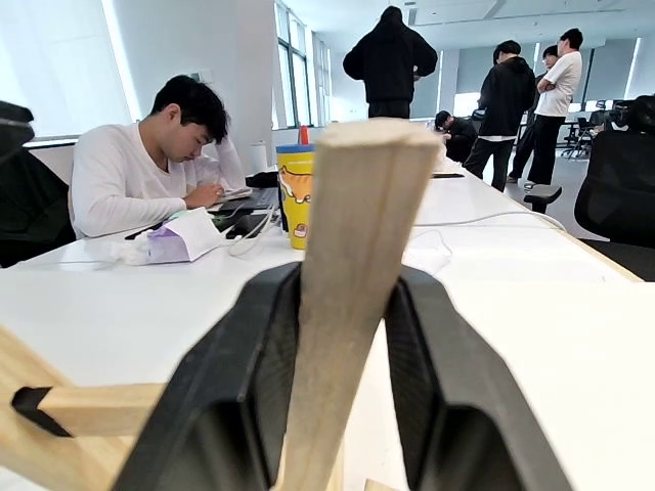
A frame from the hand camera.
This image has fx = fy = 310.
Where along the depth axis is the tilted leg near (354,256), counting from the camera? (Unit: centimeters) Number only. 7.5
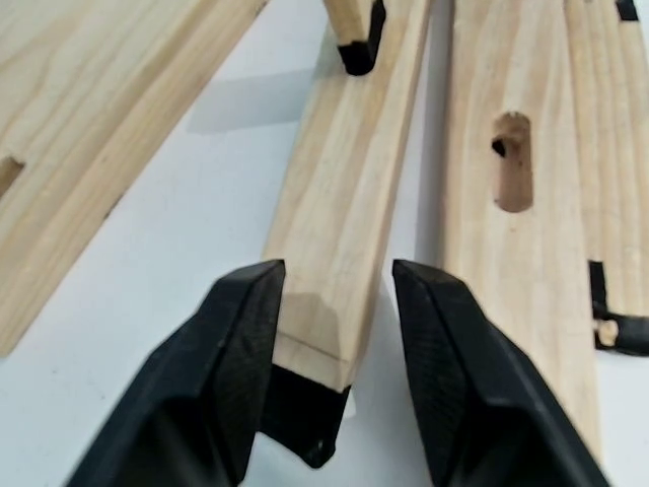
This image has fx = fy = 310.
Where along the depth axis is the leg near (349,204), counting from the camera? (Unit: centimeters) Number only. 10.8
